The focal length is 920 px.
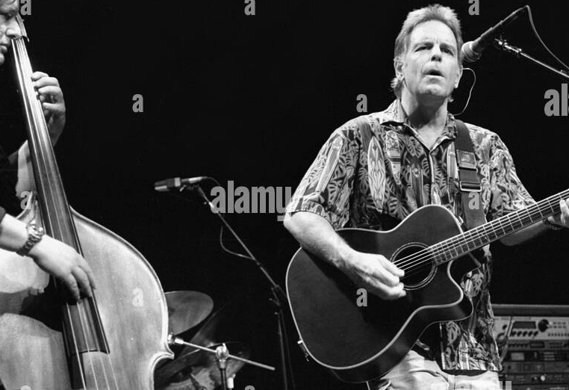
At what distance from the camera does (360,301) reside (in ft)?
9.86

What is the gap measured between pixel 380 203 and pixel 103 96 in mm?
1014

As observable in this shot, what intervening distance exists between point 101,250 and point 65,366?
0.36 metres

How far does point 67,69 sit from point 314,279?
3.60ft

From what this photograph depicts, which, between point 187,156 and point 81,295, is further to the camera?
point 187,156

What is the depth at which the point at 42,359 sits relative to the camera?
2.47 metres

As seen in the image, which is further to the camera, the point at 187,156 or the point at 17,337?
the point at 187,156

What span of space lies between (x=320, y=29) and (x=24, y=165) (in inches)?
47.6

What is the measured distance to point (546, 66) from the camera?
3.40 meters

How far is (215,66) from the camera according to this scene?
3.27 metres

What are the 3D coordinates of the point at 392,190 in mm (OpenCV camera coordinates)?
(361, -13, 3118)

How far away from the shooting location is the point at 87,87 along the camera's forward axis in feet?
10.4

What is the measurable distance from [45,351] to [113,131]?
0.94m

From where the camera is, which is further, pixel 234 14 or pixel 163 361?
pixel 234 14

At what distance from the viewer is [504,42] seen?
11.1ft

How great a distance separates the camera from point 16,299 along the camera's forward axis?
2.52 m

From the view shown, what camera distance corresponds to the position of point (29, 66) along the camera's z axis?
2771 millimetres

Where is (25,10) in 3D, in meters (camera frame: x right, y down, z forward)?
(-0.88, -0.62, 3.13)

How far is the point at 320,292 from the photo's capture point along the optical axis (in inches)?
120

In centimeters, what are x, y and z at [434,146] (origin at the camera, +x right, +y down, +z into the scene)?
(51, -16, 318)

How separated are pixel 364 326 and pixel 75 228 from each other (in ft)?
3.22
